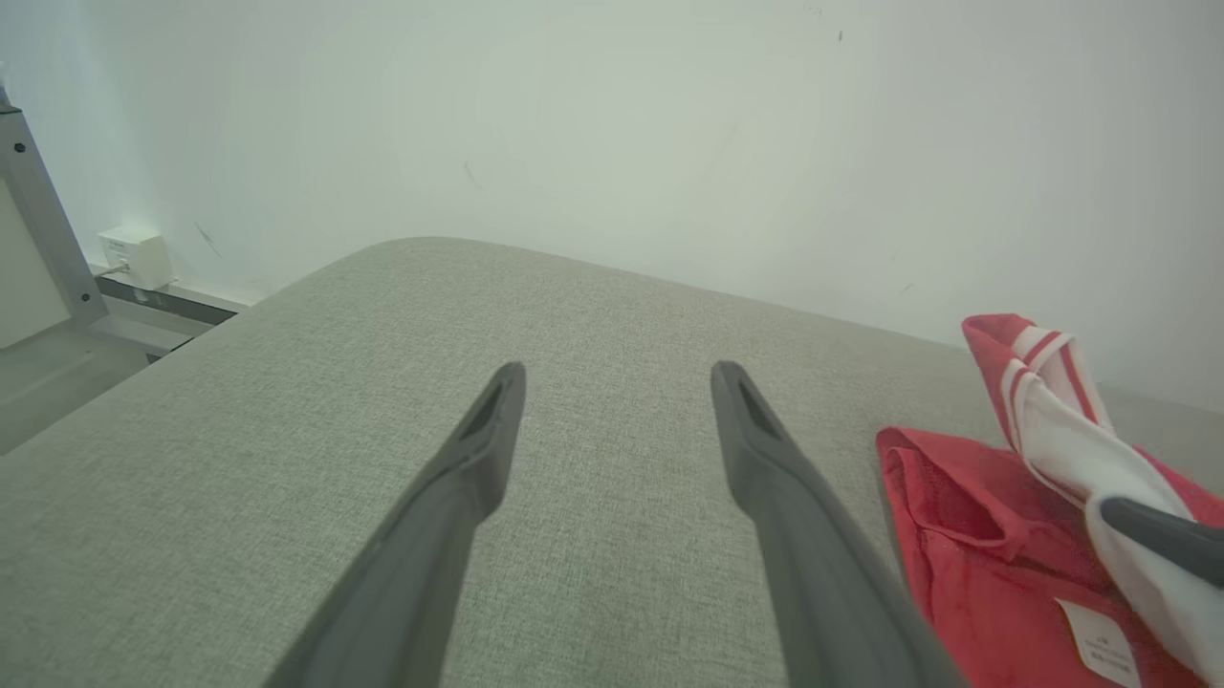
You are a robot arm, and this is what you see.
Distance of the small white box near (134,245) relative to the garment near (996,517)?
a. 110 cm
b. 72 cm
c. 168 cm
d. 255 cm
a. 110 cm

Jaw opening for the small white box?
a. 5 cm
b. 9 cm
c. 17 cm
b. 9 cm

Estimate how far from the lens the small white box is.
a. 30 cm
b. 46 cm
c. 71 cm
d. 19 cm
c. 71 cm

